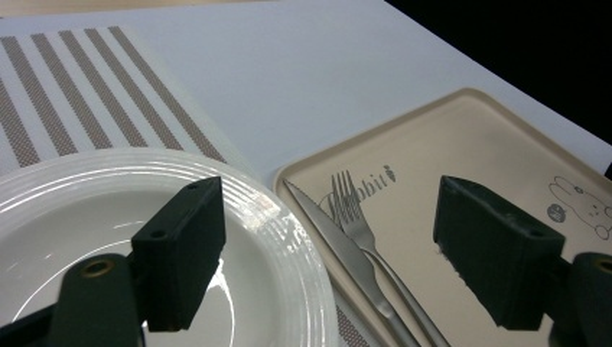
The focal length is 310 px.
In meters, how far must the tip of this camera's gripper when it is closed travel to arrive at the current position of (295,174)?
0.160

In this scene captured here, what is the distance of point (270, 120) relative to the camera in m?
0.314

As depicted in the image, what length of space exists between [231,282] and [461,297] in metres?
0.173

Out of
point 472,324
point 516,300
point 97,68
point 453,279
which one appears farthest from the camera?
point 97,68

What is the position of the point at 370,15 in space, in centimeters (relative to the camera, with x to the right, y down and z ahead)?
(11.7, -28.9, 57.0)

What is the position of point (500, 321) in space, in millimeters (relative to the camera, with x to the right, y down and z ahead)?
(44, 34, 71)

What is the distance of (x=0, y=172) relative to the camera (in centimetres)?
20.9

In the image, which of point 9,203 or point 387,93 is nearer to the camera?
point 9,203

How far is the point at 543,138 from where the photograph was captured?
0.412 metres

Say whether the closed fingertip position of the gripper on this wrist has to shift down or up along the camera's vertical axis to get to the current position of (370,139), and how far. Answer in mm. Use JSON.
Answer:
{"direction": "up", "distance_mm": 43}

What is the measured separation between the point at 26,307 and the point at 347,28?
505mm

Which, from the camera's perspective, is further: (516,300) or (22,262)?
(22,262)

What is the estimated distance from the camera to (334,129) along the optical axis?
0.331 meters

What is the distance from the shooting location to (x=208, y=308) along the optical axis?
7.14 inches

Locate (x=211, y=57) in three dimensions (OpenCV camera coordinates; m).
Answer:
(-0.107, -0.132, 0.355)

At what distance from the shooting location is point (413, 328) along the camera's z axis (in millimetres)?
214

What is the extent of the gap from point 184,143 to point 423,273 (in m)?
0.222

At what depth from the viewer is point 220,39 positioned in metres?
0.382

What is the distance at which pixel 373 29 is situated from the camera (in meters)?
0.531

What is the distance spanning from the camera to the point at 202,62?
1.130 ft

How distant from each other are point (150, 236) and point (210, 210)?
0.066 ft

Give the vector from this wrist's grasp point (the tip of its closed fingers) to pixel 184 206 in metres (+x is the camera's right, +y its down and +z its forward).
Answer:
(-0.039, 0.000, -0.037)

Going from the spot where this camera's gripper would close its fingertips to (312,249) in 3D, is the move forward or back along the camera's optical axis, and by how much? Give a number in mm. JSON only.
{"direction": "forward", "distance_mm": 80}

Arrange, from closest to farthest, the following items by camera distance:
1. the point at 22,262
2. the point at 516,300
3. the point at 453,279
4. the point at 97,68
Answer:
the point at 516,300
the point at 22,262
the point at 453,279
the point at 97,68

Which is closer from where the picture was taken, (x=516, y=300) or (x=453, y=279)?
(x=516, y=300)

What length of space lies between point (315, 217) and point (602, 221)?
0.331m

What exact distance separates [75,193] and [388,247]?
218 mm
